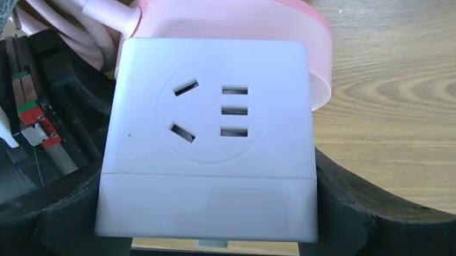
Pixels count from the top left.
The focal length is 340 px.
For the white cube plug, the width is 2.3in.
